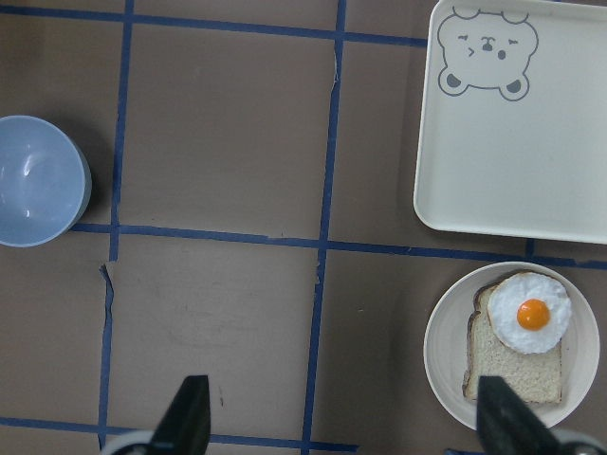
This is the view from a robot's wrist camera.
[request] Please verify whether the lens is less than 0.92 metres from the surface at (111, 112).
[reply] yep
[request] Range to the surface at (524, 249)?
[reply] 0.509 metres
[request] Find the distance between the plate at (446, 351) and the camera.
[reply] 0.504 metres
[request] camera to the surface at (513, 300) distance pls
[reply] 0.484 metres
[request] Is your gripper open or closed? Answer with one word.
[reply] Open
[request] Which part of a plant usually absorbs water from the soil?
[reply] The roots
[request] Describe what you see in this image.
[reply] A brown surface marked with a grid of dark blue tape holds a light blue bowl, a white tray with a bear face drawn on it, and a white plate with a fried egg on a slice of bread, with dark gripper fingers at the bottom edge.
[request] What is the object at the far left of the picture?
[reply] It is a light blue bowl.
